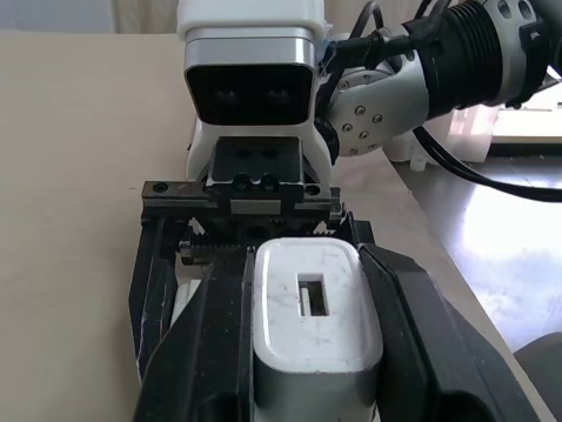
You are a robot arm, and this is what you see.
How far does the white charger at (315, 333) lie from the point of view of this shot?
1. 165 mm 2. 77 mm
2
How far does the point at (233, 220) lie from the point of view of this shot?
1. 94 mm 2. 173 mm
2
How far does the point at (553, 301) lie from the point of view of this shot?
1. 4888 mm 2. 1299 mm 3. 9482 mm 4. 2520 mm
2
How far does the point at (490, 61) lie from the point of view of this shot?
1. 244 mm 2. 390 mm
1
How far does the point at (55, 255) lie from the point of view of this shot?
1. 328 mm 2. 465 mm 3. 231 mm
3
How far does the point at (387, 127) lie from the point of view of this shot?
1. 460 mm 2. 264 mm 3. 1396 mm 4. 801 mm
2
